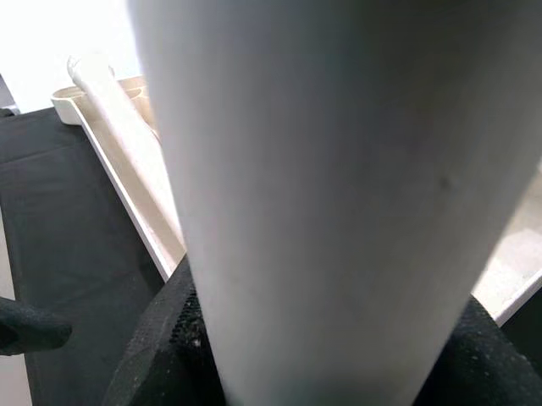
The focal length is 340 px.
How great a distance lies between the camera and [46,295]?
11.16 inches

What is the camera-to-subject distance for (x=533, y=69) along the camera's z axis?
1.53 inches

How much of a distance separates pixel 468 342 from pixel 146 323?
0.060 m

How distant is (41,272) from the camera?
30.4 centimetres

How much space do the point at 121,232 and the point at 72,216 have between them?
69 mm

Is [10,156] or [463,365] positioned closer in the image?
[463,365]

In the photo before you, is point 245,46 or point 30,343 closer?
point 245,46

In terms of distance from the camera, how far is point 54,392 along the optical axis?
0.222 meters

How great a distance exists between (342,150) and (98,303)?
11.46 inches

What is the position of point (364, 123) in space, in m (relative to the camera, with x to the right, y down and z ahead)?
(0.011, -0.009, 0.041)

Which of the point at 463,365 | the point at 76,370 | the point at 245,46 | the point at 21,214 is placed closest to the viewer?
the point at 245,46

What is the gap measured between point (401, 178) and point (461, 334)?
0.040 metres

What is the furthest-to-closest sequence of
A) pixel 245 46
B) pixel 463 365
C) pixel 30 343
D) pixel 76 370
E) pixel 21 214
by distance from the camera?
1. pixel 21 214
2. pixel 76 370
3. pixel 30 343
4. pixel 463 365
5. pixel 245 46

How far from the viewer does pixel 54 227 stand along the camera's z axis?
35.2 centimetres

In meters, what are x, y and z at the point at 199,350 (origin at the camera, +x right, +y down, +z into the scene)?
(-0.013, 0.028, 0.063)

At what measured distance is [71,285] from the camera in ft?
0.955

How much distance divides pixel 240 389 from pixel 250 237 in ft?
0.102

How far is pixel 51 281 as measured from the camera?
296mm

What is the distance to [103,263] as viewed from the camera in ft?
1.015

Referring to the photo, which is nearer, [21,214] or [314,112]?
[314,112]

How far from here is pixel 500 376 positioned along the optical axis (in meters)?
0.058

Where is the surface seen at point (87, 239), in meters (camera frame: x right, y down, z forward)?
(-0.180, 0.041, 0.334)

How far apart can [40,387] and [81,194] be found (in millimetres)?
226
